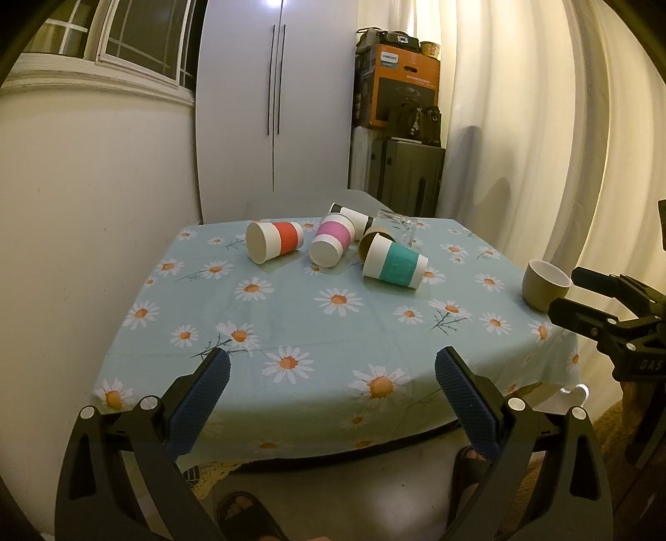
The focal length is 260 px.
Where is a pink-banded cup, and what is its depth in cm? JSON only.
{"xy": [331, 244], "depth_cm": 41.8}
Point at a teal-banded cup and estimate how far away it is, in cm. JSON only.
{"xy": [396, 260], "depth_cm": 37.8}
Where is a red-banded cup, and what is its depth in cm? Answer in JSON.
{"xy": [274, 241], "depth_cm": 42.4}
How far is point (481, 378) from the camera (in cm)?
8.1
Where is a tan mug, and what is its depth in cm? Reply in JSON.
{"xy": [544, 285], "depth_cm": 33.1}
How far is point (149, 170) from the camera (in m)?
0.80
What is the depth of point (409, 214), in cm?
132.0
